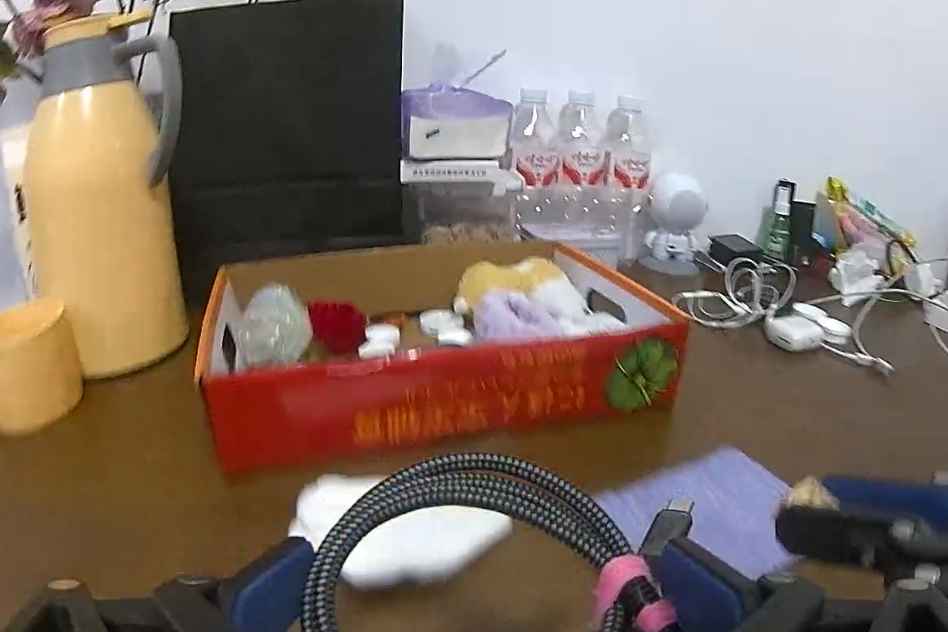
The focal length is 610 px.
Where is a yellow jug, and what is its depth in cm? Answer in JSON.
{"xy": [96, 151], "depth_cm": 37.4}
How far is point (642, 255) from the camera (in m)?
0.789
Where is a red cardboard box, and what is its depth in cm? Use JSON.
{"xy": [290, 414], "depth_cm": 33.8}
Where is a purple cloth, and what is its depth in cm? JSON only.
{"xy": [506, 315], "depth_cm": 44.1}
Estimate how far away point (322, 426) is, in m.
0.350
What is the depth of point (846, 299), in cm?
70.2
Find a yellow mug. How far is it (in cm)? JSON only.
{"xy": [24, 359], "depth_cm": 35.4}
